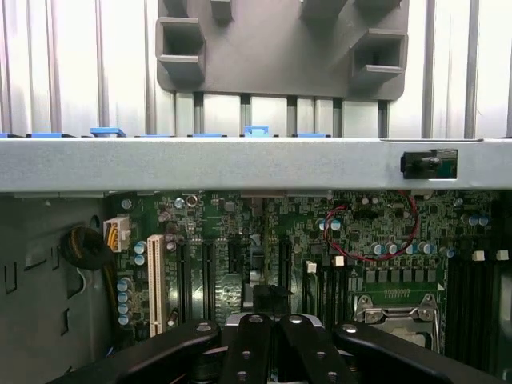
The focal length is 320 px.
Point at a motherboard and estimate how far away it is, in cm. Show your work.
Location: (219, 244)
Endpoints: (117, 267), (447, 271)
Size in the image = √((447 - 117)² + (271 - 267)²) = 330 px
Physical size ≈ 27.3 cm
Distance = focal length · physical size / size in the image = 320 · 27.3 / 330 = 26.5 cm
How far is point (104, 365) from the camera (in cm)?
7.9
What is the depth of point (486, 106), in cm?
27.7
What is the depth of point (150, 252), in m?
0.240
